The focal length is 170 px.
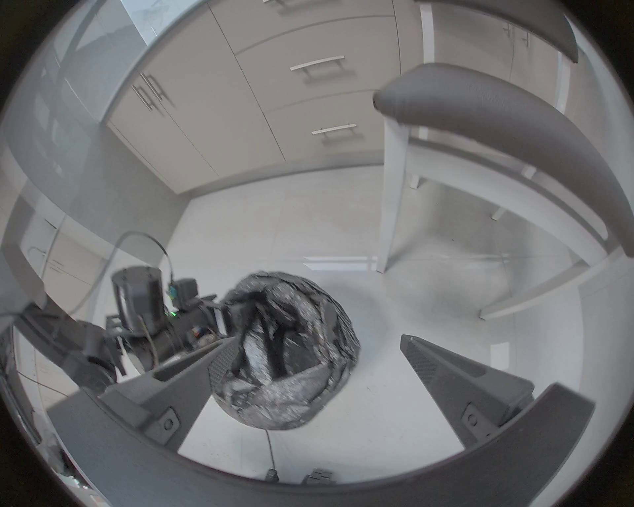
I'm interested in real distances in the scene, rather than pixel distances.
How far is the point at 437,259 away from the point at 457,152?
0.41 metres

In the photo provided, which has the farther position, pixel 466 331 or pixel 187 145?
pixel 187 145

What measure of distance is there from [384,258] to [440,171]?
265 millimetres

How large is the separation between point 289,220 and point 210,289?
423 mm

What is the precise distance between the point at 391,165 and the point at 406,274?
0.37 metres

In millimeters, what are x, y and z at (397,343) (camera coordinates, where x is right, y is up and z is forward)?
(208, -229, 387)

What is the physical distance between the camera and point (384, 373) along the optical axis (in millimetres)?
361

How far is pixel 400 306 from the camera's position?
42.6 centimetres

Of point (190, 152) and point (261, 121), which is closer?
point (261, 121)

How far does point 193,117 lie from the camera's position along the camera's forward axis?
45.2cm

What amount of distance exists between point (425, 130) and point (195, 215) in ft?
3.80

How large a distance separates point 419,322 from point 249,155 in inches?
33.73

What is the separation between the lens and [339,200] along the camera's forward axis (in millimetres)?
639

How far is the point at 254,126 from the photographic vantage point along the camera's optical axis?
51.8 centimetres

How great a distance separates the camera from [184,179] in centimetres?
75.9

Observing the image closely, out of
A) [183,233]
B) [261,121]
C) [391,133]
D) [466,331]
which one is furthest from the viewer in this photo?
[183,233]

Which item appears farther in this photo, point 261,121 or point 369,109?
point 261,121

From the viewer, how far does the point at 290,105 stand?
44.6cm

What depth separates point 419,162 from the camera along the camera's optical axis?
15.8 centimetres

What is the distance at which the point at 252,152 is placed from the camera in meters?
0.62

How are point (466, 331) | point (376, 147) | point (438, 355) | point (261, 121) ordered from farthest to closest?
point (376, 147), point (261, 121), point (466, 331), point (438, 355)

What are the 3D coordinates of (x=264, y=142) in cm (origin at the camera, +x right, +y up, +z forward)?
(-20.8, 44.0, 58.2)

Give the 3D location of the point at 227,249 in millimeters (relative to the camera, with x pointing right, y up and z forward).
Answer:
(-382, 22, 678)
